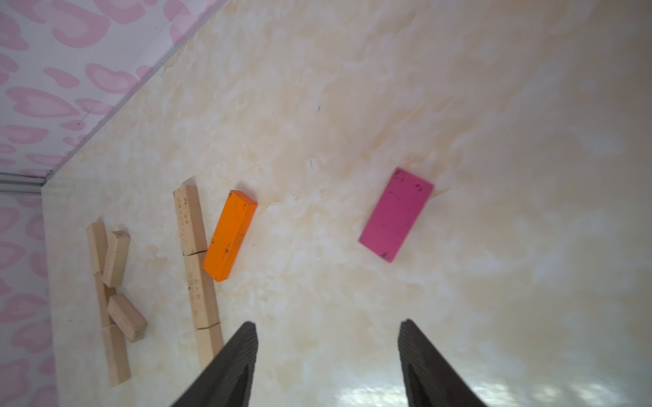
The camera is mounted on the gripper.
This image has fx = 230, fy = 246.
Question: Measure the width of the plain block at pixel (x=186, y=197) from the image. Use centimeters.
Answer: 2.9 cm

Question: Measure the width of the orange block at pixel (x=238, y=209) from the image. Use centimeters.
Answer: 3.1 cm

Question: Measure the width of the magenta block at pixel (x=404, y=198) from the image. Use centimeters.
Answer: 2.8 cm

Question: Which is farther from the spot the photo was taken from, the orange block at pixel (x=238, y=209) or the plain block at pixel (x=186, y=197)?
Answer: The plain block

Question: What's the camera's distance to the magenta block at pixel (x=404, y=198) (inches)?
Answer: 6.4 in

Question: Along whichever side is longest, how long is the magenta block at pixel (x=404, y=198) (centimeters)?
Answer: 5.9 cm

